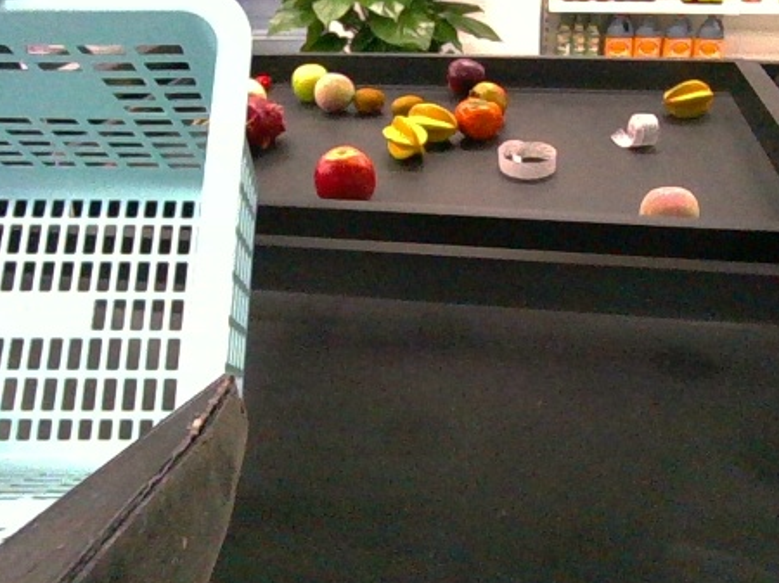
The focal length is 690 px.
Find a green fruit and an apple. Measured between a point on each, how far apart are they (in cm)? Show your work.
Green fruit: at (303, 80), depth ~ 146.9 cm
Apple: at (345, 168), depth ~ 104.3 cm
Gap across the image ~ 28.0 cm
Depth gap = 146.9 - 104.3 = 42.6 cm
Straight-line distance = sqrt(gap across the image**2 + depth gap**2) = sqrt(28.0**2 + 42.6**2) = 51.0 cm
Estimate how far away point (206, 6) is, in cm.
32.4
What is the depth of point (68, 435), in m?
0.46
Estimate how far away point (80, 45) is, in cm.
34.2
